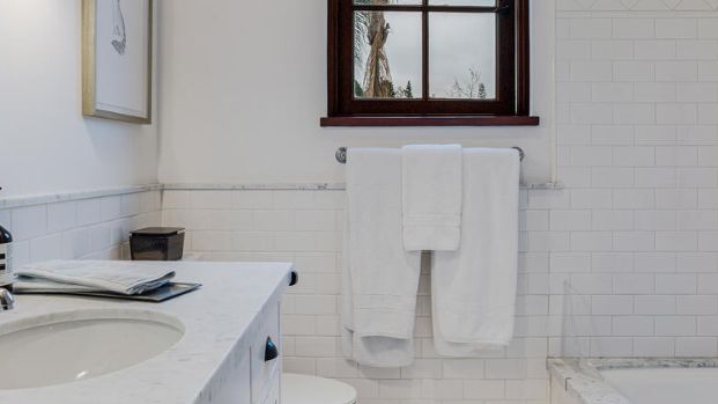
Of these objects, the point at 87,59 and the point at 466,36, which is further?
the point at 466,36

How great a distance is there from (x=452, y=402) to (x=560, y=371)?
0.40 m

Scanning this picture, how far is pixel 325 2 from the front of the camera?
250 cm

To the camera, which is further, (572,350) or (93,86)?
(572,350)

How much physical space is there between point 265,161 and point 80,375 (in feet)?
4.85

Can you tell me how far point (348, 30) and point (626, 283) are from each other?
1.37 metres

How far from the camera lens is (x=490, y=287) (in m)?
2.34

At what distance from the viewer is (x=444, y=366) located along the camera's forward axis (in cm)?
247

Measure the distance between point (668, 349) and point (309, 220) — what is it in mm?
1393

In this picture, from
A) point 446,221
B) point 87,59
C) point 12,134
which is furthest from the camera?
point 446,221

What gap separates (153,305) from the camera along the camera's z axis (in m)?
1.13

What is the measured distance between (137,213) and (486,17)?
4.73 ft

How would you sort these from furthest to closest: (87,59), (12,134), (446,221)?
1. (446,221)
2. (87,59)
3. (12,134)

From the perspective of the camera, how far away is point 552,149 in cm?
247

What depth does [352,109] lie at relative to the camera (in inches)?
99.3

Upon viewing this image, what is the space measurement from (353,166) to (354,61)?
0.43m

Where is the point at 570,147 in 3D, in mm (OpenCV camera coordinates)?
(761, -194, 2467)

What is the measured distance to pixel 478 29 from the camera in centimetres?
256

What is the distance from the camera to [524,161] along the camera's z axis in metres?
2.48

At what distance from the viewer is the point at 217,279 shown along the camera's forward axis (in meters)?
1.36

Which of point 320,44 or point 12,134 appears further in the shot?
point 320,44

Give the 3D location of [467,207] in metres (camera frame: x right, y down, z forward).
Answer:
(0.37, 0.02, 2.34)

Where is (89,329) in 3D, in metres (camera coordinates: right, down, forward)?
(-0.45, 0.21, 1.11)
